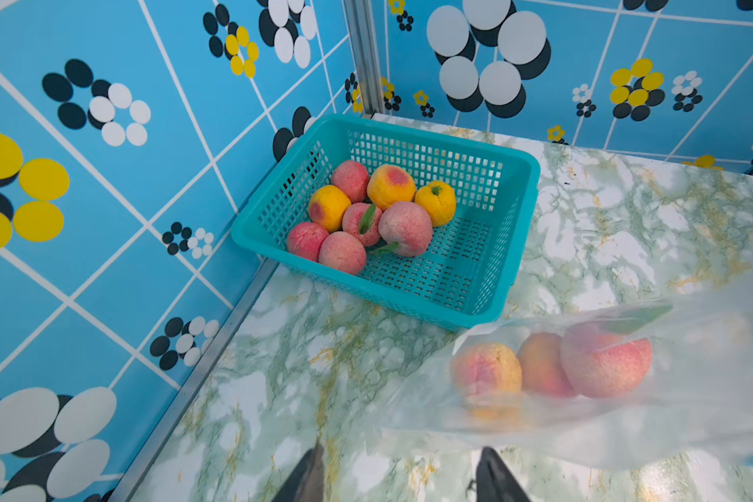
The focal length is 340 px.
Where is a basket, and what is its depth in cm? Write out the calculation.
Pixel: (530, 176)
Edges: (275, 167), (522, 253)
Span in the image = sqrt((522 - 275)^2 + (253 - 167)^2) = 262 px
Real span: about 35.5 cm
Distance from the camera = focal length * real span / span in the image = 340 * 35.5 / 262 = 46.1 cm
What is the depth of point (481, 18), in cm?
58.0
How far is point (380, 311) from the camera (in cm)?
48.2
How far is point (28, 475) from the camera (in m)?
0.320
